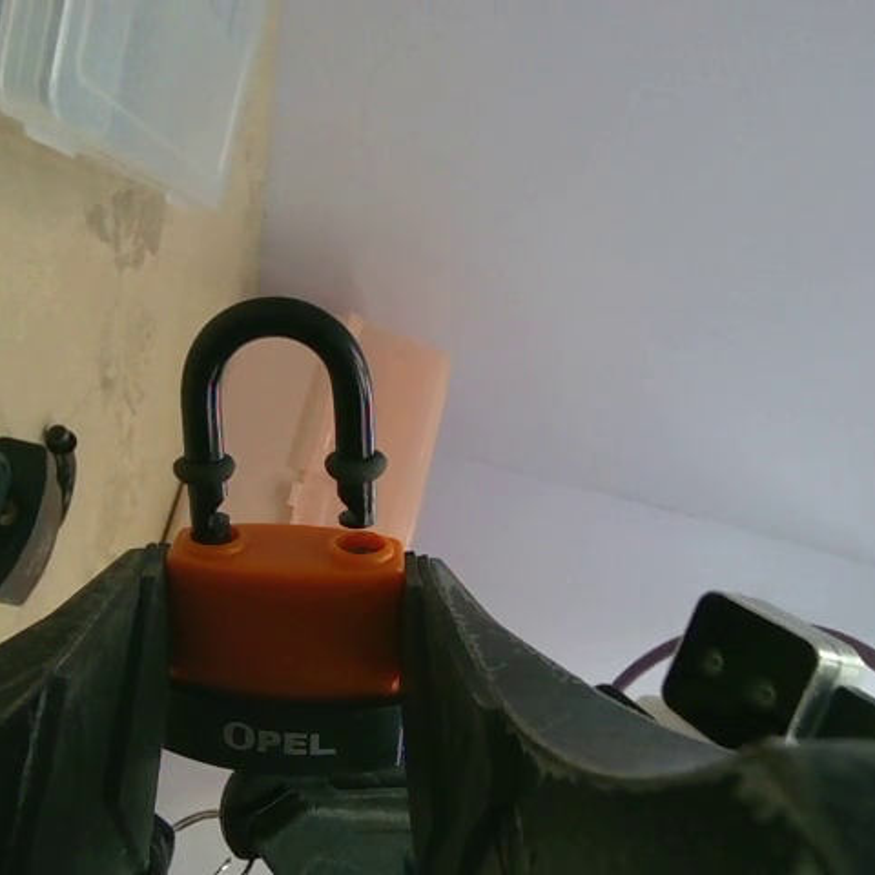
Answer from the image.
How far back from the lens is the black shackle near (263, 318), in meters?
0.125 meters
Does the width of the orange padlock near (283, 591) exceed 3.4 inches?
no
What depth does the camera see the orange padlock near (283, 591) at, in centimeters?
12.5 centimeters
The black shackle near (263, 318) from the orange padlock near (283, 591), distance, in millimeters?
44 millimeters
